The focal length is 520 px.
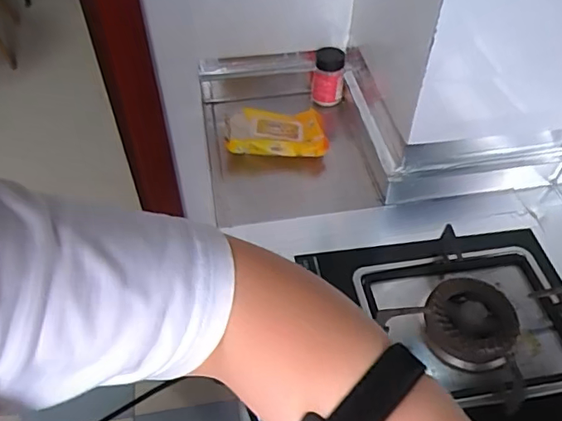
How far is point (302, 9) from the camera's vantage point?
1.133 meters

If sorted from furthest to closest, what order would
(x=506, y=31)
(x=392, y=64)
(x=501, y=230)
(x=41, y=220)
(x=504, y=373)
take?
(x=392, y=64)
(x=501, y=230)
(x=506, y=31)
(x=504, y=373)
(x=41, y=220)

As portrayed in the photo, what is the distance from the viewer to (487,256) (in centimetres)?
80.2

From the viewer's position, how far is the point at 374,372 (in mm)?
246

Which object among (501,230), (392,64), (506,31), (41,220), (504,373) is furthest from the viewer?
(392,64)

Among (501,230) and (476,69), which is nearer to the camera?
(476,69)

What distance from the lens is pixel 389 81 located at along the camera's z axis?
1031mm

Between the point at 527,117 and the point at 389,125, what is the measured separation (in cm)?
26.6

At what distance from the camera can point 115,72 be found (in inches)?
42.12

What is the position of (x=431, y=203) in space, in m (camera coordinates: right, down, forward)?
(0.256, -0.012, 0.884)

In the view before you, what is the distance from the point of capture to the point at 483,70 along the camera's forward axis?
77.8 cm

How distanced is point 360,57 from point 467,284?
532 millimetres

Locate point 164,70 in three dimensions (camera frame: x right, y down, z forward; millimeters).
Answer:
(-232, -278, 1033)

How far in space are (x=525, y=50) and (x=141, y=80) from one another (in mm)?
706

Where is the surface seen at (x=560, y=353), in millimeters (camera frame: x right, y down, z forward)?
(379, 193, 703)

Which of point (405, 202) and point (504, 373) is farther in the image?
point (405, 202)

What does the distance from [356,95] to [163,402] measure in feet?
3.281

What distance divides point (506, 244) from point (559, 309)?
12.8cm

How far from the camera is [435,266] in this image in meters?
0.786

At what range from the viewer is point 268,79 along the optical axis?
1.049 meters

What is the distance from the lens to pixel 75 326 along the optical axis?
23.5cm

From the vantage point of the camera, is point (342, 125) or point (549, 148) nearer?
point (549, 148)

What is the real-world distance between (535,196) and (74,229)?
884mm
